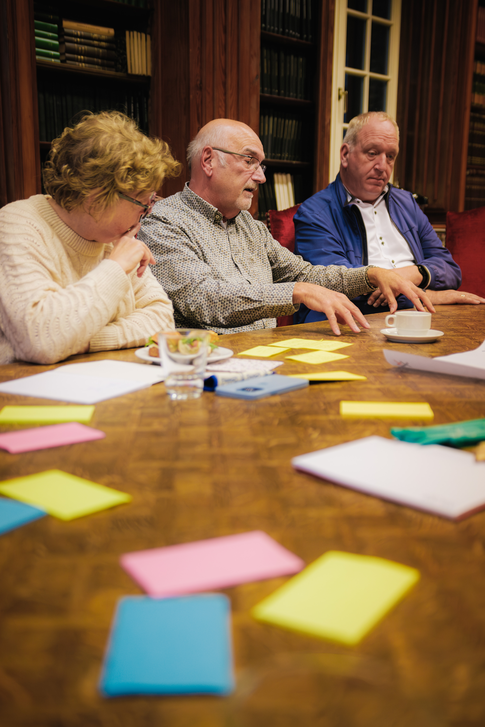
Side to side, the width of the yellow sticky note at pixel (339, 597) is about 2.7 inches.
The overall length of the pink sticky note at pixel (210, 563) works out to 5.2 inches.
Seen from the camera, the yellow sticky note at pixel (339, 597) lies at a depth of 24.7 inches.
